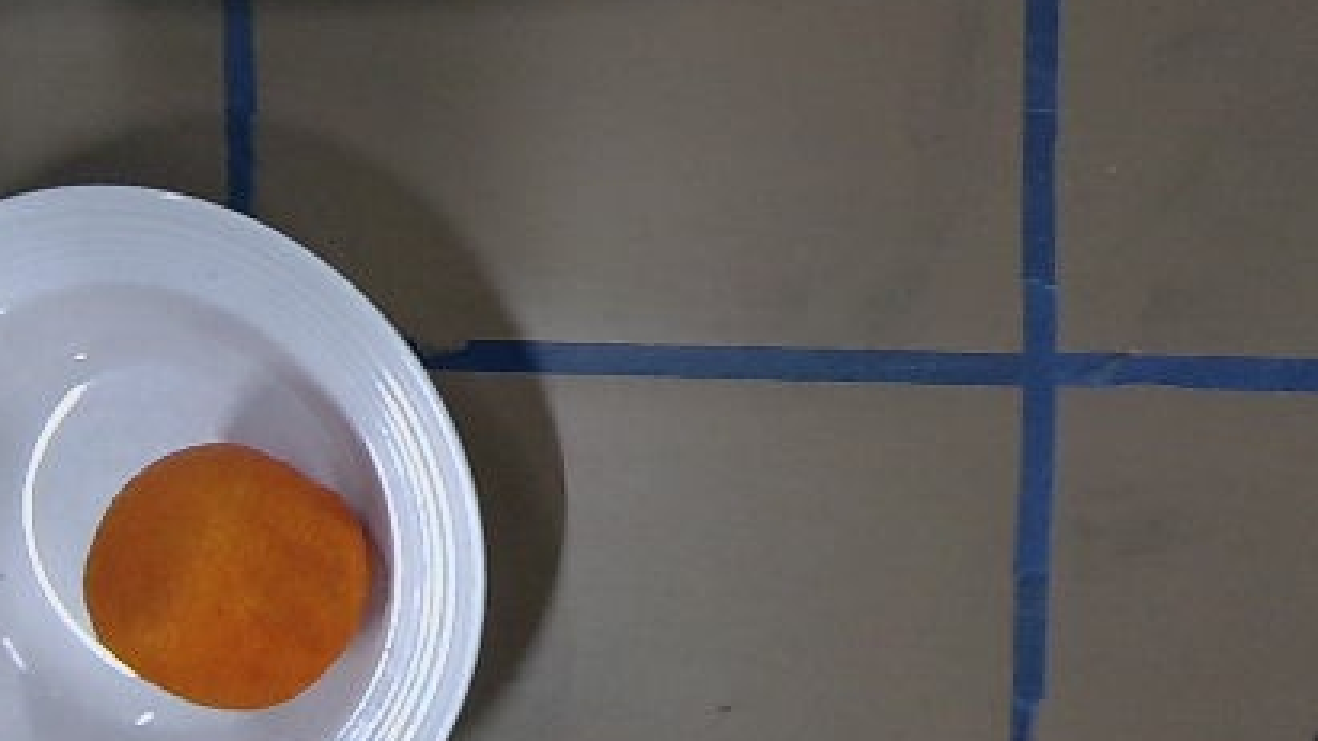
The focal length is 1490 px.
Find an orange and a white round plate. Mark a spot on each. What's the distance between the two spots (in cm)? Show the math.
Orange: pixel (229, 559), depth ≈ 43.8 cm
White round plate: pixel (65, 335), depth ≈ 45.7 cm
Gap across the image ≈ 8.6 cm
Depth gap = 45.7 − 43.8 = 1.9 cm
Total distance = √(gap across the image² + depth gap²) = √(8.6² + 1.9²) = 8.8 cm
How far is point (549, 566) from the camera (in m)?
0.47
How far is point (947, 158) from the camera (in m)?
0.44
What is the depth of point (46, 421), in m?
0.47
